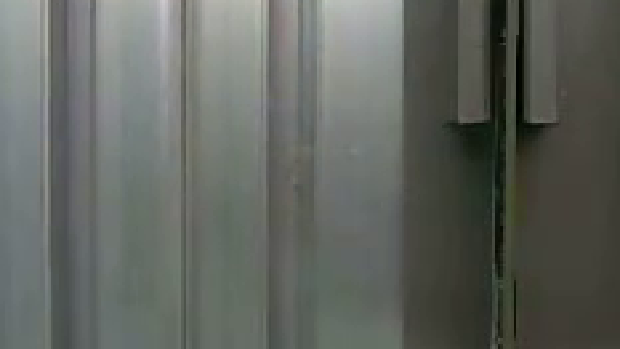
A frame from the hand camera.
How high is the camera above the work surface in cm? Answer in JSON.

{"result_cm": 19.2}

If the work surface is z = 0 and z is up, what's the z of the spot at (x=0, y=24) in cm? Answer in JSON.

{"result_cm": 0.0}

